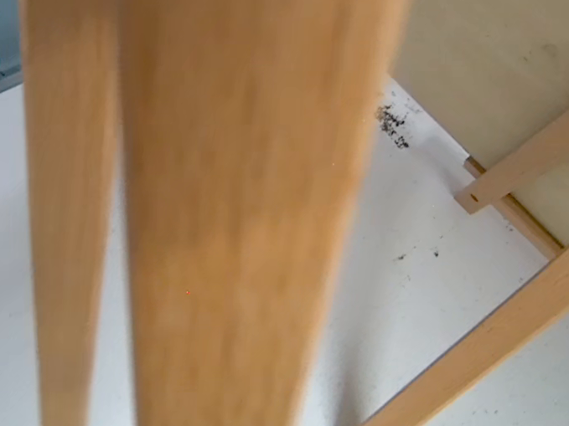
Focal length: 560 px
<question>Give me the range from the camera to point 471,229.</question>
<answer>0.494 m</answer>
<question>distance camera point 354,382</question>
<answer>0.412 m</answer>
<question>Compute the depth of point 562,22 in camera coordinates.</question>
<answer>0.270 m</answer>
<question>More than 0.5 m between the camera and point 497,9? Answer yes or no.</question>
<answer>No</answer>
